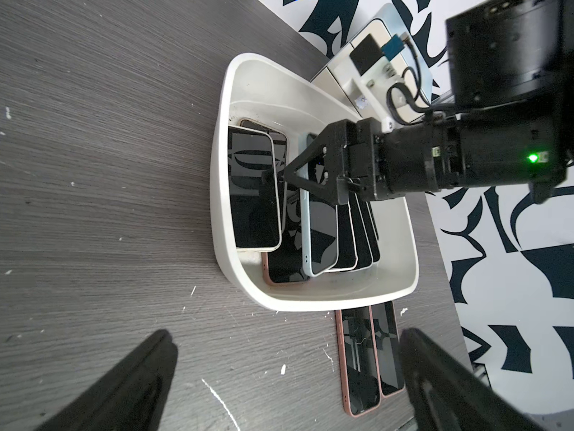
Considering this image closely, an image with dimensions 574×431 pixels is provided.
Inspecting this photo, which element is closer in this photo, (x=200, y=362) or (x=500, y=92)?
(x=500, y=92)

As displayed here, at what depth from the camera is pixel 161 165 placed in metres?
0.252

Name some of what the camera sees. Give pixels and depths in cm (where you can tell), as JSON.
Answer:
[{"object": "pale-blue-cased phone", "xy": [321, 231], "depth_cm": 31.4}, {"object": "off-white plastic storage box", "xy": [323, 295]}]

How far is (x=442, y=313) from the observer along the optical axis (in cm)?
58.4

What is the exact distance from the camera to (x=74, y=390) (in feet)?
0.568

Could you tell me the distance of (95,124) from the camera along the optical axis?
223 mm

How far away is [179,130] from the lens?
0.276 m

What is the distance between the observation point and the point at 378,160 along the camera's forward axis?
20.0 centimetres

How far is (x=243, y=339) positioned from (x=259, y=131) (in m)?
0.247

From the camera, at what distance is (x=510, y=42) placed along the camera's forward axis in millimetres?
132

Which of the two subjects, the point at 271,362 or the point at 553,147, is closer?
the point at 553,147

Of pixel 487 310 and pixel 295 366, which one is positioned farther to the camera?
pixel 487 310

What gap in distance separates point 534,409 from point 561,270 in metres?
0.308

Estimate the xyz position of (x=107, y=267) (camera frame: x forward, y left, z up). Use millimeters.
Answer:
(202, 153, -41)

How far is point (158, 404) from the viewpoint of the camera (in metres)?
0.090

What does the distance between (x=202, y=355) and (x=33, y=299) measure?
0.452 ft

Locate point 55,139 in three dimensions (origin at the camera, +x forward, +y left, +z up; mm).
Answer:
(200, 199, 62)

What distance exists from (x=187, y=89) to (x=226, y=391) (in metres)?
0.322
